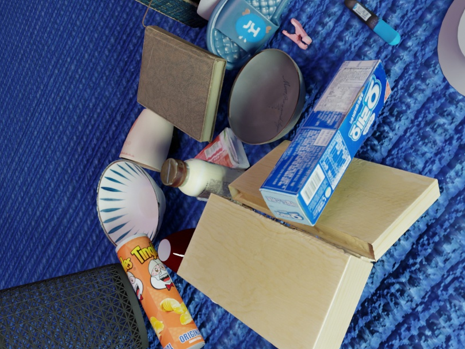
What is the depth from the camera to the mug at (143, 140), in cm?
101.6
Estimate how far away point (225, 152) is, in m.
0.870
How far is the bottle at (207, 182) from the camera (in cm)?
79.1
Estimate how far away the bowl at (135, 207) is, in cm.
100.1
